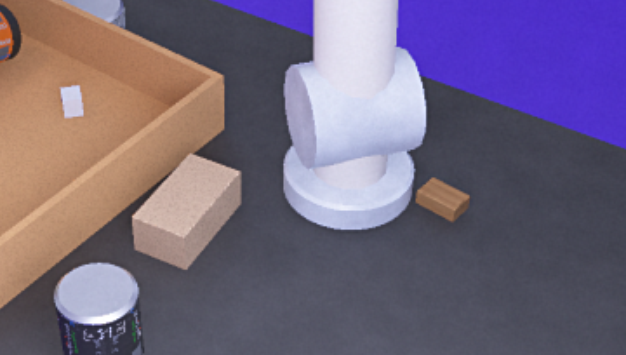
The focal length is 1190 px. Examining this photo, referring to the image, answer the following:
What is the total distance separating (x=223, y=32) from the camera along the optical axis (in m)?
1.53

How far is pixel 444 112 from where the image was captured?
1.42 meters

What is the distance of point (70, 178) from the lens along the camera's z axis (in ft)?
4.27

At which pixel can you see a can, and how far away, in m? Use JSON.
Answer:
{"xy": [101, 329], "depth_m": 1.012}

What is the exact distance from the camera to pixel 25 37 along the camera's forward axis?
59.08 inches

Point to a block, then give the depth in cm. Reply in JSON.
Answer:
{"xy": [442, 199], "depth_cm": 127.3}

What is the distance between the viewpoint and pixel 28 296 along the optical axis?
117.0cm

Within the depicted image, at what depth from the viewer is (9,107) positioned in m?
1.39

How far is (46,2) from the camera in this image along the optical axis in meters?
1.44
